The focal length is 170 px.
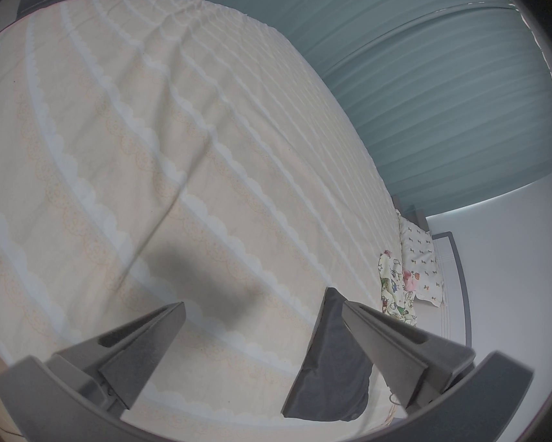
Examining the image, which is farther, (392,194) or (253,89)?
(392,194)

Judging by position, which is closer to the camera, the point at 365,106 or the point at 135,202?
the point at 135,202

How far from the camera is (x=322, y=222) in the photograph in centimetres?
30.8

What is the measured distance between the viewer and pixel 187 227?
5.48 inches

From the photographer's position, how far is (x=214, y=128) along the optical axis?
0.187 metres

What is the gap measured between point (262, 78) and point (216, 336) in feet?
1.566

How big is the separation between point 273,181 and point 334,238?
0.573 ft

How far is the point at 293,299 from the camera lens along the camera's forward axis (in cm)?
20.9

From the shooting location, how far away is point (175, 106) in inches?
6.04

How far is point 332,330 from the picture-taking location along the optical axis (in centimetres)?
23.3

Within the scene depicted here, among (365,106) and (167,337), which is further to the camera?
(365,106)

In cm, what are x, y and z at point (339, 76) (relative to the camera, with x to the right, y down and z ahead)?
(51.0, -110.6, 102.1)

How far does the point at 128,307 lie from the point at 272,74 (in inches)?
21.37

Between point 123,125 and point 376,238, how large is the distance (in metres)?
0.711

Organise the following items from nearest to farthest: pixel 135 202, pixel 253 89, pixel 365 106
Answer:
pixel 135 202 → pixel 253 89 → pixel 365 106

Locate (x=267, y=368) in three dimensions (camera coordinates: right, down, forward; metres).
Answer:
(-0.007, 0.169, 0.153)

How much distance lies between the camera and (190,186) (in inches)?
5.91

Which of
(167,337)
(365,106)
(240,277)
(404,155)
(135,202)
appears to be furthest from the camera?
(404,155)

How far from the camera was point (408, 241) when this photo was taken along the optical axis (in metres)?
1.066

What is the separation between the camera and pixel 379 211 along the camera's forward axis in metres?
0.729

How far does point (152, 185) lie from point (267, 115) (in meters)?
0.245

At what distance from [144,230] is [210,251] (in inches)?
2.43

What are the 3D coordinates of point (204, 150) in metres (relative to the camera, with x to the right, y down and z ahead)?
(-0.079, -0.079, 0.170)
